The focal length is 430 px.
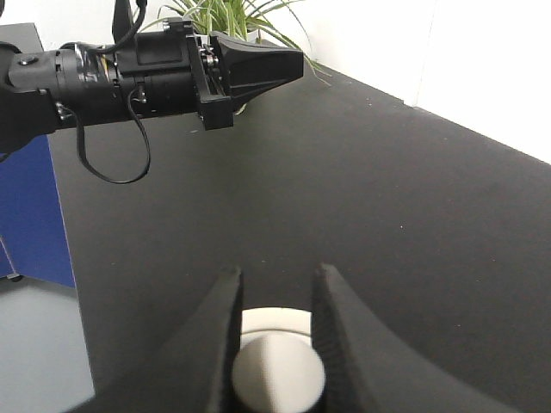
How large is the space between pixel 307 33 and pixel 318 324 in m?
1.257

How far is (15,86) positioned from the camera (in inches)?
11.24

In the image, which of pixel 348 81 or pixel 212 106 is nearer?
pixel 212 106

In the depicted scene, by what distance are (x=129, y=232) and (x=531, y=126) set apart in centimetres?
67.6

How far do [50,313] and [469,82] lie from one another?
4.427 ft

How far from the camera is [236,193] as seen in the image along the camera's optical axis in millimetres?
650

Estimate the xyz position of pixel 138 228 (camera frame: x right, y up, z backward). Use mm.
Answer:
(-182, -46, -565)

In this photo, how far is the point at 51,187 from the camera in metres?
1.216

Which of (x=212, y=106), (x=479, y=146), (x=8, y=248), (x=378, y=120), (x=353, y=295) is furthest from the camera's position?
(x=8, y=248)

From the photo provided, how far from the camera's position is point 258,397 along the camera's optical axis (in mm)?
84

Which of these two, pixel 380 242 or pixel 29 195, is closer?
pixel 380 242

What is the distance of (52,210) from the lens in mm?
1260

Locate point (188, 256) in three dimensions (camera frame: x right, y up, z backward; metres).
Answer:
(-0.107, -0.077, -0.519)

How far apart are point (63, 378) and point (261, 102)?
914mm

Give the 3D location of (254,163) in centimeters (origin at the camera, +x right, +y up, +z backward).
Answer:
(-3.8, 5.3, -74.0)

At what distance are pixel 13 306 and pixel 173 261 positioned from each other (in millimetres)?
1173

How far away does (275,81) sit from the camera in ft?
1.121

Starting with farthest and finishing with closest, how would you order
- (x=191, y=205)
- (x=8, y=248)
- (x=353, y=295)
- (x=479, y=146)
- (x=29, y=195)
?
(x=8, y=248)
(x=29, y=195)
(x=479, y=146)
(x=191, y=205)
(x=353, y=295)

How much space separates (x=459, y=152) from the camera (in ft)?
2.568

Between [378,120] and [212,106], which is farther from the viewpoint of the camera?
[378,120]

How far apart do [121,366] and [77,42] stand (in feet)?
0.912

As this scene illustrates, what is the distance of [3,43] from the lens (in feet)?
1.009

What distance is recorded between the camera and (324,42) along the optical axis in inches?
47.46
